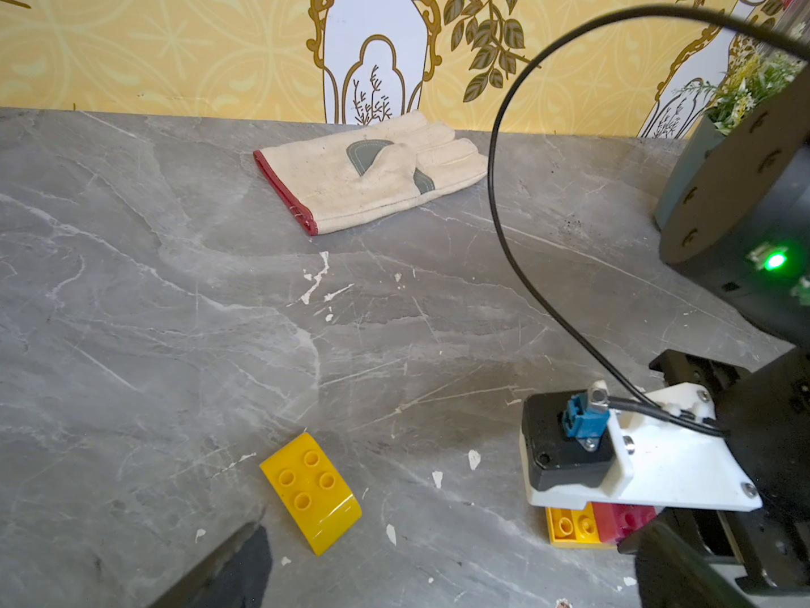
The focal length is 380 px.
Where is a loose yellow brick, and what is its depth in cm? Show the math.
Location: (310, 493)
Edge pixels: (284, 446), (341, 536)
Size in pixels = √((341 − 284)² + (536 − 446)²) = 107 px
Physical size ≈ 6.0 cm
Depth = focal length × physical size / size in pixels = 380 × 6.0 / 107 = 21.3 cm
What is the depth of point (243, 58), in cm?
42.0
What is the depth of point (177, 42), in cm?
39.1
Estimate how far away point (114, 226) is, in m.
0.32
